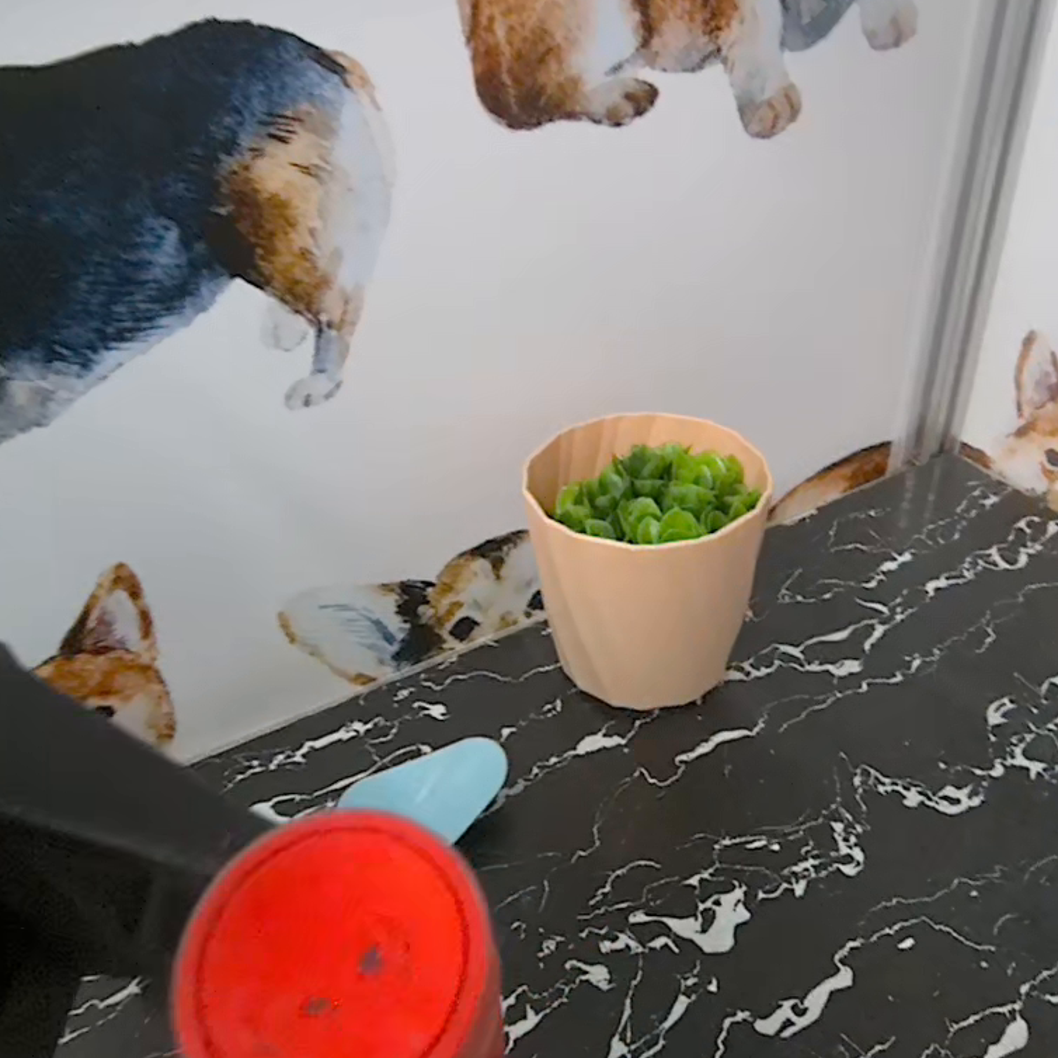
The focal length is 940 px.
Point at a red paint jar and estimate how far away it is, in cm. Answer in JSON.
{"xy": [340, 975], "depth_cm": 9.4}
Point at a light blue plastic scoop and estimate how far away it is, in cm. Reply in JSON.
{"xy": [442, 789], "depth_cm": 48.0}
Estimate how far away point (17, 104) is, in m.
0.40
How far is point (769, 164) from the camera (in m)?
0.59
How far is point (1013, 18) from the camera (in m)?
0.61
